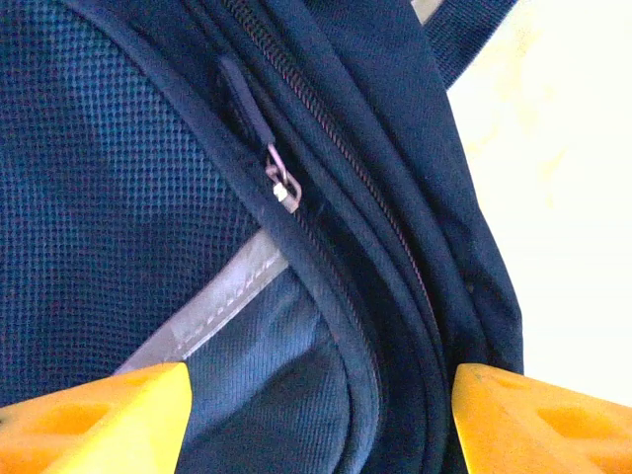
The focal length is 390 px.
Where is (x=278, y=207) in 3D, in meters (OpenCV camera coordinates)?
(-0.008, -0.006, 0.086)

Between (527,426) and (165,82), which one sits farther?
(165,82)

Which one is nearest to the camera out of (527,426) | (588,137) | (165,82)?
(527,426)

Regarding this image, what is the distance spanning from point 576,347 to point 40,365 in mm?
181

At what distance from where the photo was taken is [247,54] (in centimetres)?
9.6

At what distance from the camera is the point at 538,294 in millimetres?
152

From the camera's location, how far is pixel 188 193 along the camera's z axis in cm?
8.7

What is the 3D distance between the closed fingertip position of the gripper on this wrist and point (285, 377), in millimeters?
10

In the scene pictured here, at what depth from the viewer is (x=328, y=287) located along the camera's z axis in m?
0.088

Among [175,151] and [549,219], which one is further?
[549,219]

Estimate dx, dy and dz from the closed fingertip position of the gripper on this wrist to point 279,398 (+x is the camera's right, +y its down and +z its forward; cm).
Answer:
(-1.0, 1.1, 0.2)

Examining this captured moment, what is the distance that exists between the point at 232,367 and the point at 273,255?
3.0cm

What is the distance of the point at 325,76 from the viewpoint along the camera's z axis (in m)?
0.097

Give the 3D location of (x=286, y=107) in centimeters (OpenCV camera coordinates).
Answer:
(-0.7, -3.2, 9.5)

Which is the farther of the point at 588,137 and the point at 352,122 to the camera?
the point at 588,137

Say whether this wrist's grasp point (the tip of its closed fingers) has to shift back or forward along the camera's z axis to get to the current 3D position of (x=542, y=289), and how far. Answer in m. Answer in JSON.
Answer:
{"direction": "forward", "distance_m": 0.056}

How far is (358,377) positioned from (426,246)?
3.7cm

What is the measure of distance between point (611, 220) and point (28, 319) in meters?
0.193

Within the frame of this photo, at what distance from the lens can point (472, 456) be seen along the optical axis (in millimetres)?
83

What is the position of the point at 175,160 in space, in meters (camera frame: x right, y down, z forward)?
(-0.031, -0.017, 0.086)

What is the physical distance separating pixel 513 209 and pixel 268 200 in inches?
4.31

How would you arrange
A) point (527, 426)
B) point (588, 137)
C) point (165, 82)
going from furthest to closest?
1. point (588, 137)
2. point (165, 82)
3. point (527, 426)

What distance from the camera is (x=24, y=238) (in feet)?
0.313

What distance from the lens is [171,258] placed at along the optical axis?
9.0 cm

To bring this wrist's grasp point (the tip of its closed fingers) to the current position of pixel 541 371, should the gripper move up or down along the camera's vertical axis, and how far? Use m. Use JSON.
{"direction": "down", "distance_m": 0.024}

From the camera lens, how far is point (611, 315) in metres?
0.148

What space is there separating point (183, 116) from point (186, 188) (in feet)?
0.051
